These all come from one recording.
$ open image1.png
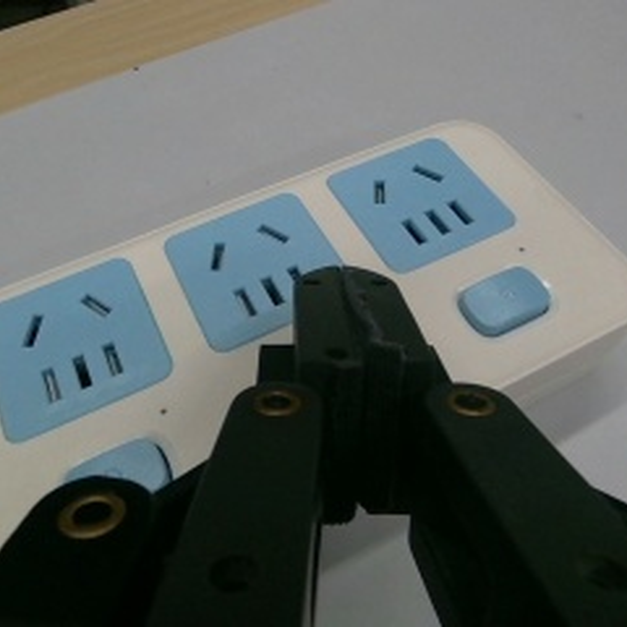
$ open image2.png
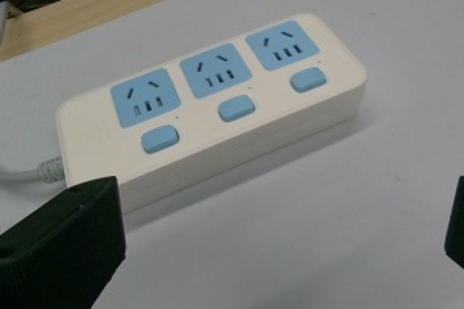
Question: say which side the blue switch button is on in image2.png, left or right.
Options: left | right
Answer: left

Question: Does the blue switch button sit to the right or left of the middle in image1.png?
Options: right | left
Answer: right

